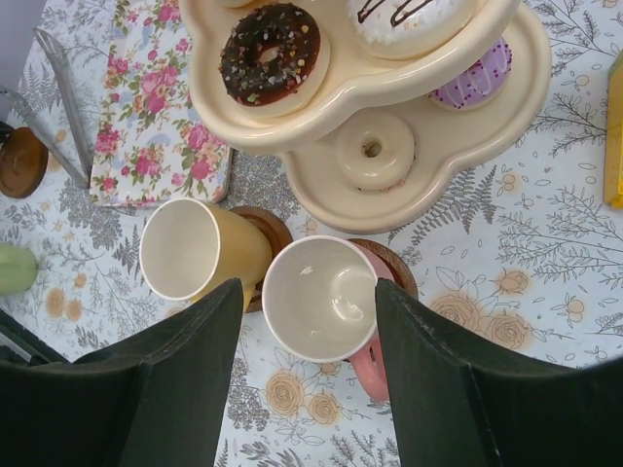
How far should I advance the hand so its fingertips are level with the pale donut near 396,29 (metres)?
0.119
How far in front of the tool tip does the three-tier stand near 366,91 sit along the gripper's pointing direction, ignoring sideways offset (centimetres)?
11.4
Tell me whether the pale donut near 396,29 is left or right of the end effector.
right
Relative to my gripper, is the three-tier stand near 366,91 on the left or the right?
right
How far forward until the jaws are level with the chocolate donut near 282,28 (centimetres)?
14.8
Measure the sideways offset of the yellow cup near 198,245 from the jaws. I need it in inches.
left 4.1
